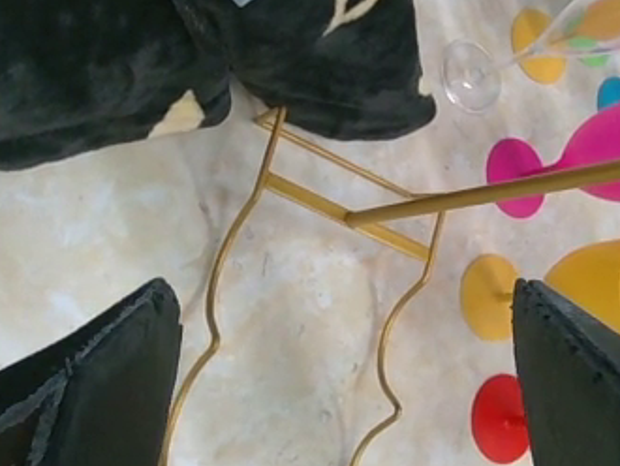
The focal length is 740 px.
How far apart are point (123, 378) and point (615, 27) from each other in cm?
49.3

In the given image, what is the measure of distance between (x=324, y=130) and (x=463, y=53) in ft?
0.61

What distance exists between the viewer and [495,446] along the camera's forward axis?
2.025 feet

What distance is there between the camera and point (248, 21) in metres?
0.41

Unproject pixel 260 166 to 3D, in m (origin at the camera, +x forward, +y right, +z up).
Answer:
(0.538, -0.036, 0.049)

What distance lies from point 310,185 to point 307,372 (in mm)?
140

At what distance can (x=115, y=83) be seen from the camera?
15.18 inches

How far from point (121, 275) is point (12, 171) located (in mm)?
92

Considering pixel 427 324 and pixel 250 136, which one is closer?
pixel 250 136

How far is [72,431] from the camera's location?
0.10 metres

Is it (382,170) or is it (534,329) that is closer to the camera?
(534,329)

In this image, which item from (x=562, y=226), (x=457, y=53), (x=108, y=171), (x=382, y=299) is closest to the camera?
(x=108, y=171)

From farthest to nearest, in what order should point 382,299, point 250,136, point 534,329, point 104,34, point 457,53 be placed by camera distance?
point 457,53
point 382,299
point 250,136
point 104,34
point 534,329

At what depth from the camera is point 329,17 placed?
439mm

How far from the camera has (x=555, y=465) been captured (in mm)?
118

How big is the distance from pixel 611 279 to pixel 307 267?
21.4 cm

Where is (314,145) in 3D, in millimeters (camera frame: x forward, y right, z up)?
(560, 4, 67)

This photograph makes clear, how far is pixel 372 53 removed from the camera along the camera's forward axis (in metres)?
0.48

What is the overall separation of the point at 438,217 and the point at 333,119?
0.368 feet

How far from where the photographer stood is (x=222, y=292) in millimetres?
513

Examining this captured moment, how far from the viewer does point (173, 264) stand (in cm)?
49.8

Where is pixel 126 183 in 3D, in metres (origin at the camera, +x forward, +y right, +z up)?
(0.488, -0.120, 0.033)
